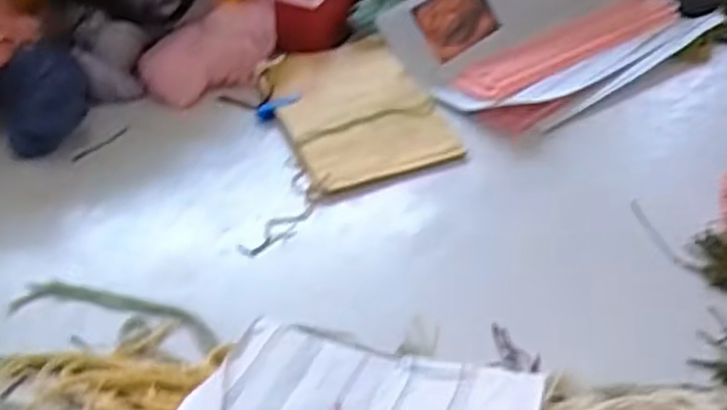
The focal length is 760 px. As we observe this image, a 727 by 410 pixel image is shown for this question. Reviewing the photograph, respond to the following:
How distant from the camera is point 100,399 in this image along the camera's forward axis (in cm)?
49.9

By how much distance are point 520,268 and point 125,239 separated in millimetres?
332

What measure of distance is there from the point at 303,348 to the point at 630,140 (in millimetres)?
405

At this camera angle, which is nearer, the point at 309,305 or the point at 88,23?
the point at 309,305

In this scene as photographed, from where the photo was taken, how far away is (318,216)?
0.659 m

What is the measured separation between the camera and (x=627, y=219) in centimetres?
65.4

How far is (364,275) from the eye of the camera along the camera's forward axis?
60.3cm

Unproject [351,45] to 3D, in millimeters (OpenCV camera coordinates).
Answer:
(-14, -177, 838)

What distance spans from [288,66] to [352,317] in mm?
326

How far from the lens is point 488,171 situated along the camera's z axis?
27.44 inches

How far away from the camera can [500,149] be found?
0.721 metres

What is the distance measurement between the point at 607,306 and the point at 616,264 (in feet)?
0.156

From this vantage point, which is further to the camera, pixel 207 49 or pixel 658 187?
pixel 207 49

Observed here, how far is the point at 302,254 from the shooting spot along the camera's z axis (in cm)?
62.4

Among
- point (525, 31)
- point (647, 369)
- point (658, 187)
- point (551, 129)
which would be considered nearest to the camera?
point (647, 369)

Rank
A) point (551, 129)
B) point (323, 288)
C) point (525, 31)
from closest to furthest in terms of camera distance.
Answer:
point (323, 288)
point (551, 129)
point (525, 31)

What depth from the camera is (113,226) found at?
25.86 inches

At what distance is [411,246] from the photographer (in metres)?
0.630

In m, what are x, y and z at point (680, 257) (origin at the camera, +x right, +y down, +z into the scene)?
(0.259, 0.043, 0.617)

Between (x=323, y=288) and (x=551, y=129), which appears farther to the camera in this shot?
(x=551, y=129)

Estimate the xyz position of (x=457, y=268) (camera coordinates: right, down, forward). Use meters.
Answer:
(0.076, 0.051, 0.610)

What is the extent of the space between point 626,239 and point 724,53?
0.349 meters

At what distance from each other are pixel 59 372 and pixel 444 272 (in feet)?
0.970
